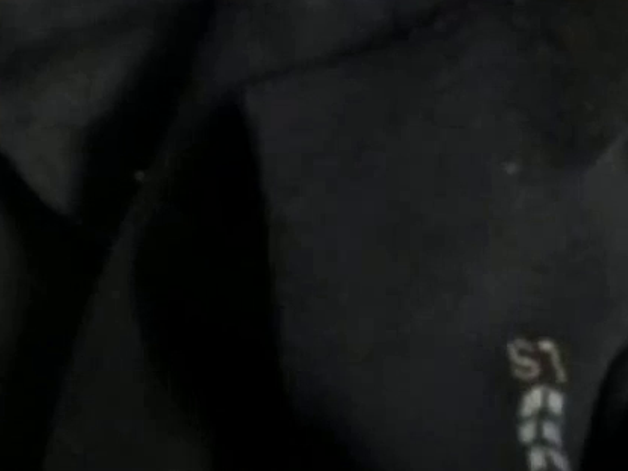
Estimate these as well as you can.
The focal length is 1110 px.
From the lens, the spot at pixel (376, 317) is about 140 millimeters away.
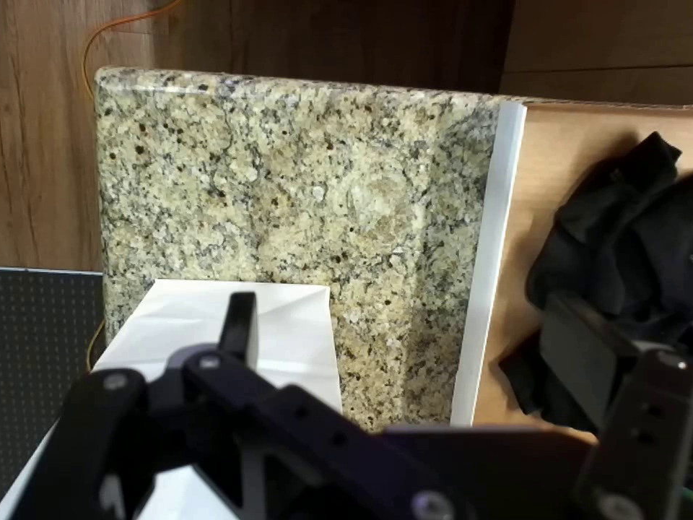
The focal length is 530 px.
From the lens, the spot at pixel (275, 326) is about 372 millimeters away.
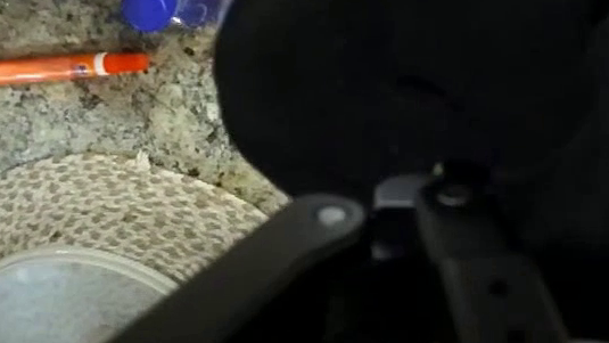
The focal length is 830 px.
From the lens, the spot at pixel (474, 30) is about 140 millimeters away.
